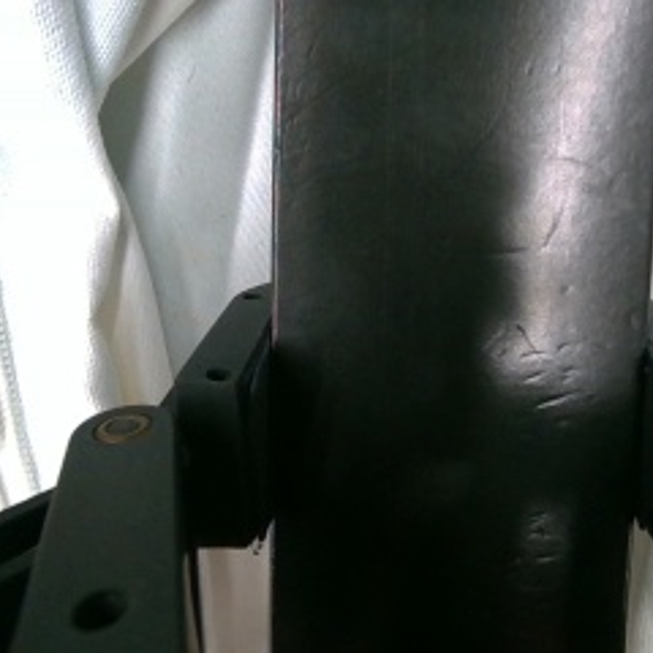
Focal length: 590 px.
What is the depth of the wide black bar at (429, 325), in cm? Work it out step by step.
Actual size ≈ 4.9 cm
Endpoints: (276, 323), (644, 329)
Size in the image = √((644 - 276)² + (329 - 323)²) = 368 px
Depth = focal length × actual size / size in the image = 590 × 4.9 / 368 = 7.9 cm
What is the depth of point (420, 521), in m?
0.080
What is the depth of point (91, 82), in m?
0.119
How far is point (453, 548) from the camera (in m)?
0.080
